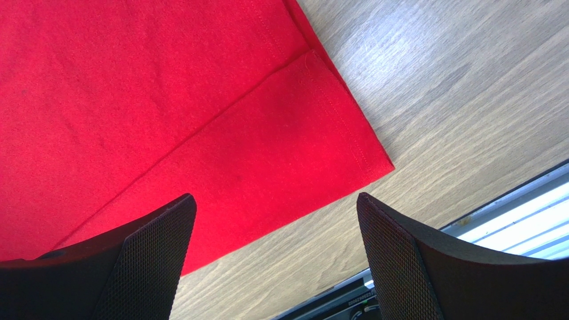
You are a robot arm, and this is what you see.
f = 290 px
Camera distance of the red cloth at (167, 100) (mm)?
218 millimetres
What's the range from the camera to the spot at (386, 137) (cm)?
22.7 centimetres
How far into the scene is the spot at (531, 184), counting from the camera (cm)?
24.6 centimetres
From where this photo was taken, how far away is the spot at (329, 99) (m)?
0.205 metres
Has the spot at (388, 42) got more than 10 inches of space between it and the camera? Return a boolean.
false
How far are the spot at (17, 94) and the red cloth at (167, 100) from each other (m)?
0.117 metres
